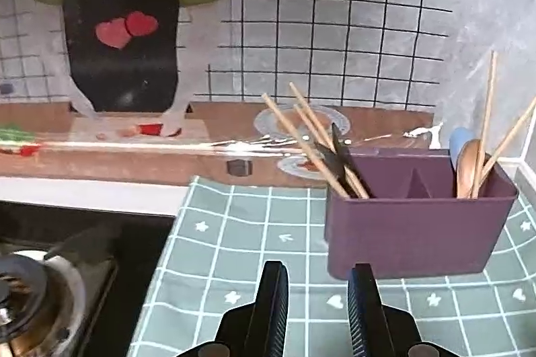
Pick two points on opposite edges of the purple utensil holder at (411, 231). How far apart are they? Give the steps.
Actual span ≈ 13.3 cm
Opposite edges: (419, 150), (422, 276)
Apparent span = √((422 − 419)² + (276 − 150)²) = 126 px
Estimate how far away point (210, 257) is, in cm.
42.9
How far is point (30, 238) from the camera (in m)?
0.415
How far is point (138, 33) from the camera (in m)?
0.451
